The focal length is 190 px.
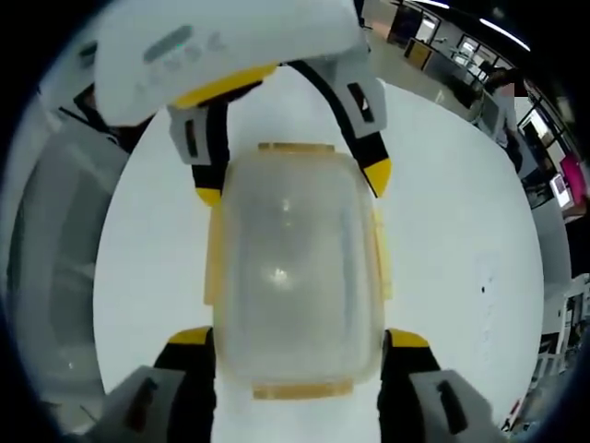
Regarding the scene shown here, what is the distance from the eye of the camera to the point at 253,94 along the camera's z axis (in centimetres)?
27.6

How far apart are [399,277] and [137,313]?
30.3 cm

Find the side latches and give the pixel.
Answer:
[379,255]

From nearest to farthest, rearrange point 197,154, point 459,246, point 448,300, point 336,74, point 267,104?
point 336,74, point 197,154, point 448,300, point 459,246, point 267,104

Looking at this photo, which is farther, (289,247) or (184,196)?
(184,196)

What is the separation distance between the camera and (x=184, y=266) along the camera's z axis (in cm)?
17.8

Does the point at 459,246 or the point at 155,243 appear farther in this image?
the point at 459,246

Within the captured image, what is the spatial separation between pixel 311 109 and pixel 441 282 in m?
0.318

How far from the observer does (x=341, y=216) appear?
167mm

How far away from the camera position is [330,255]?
15.9cm

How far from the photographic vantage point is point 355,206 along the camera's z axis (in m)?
0.168

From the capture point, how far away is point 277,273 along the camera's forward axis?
0.153 meters

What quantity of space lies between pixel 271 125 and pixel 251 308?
24.0 centimetres

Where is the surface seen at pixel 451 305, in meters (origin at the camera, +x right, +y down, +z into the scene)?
(0.201, 0.090, 0.180)

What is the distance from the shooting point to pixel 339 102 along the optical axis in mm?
81

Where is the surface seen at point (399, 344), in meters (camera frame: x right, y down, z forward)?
(0.052, 0.054, 0.076)

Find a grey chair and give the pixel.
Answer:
[50, 258]

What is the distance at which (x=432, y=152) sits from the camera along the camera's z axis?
0.862ft

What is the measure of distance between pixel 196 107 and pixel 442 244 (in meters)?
0.291

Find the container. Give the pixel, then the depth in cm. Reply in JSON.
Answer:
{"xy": [293, 269], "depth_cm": 15.5}
